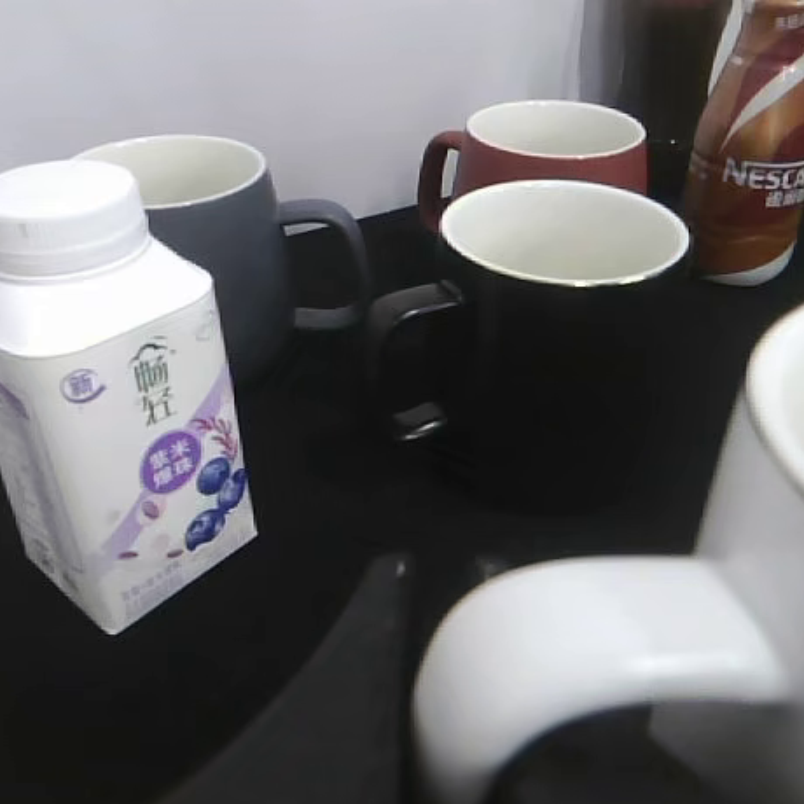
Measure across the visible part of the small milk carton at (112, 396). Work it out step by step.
Real size ≈ 12.0 cm
Edges: (34, 165), (178, 589)
Apparent size = √((178 - 34)² + (589 - 165)²) = 448 px
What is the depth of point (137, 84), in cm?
39.0
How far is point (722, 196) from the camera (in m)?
0.395
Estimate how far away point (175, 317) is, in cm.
21.3
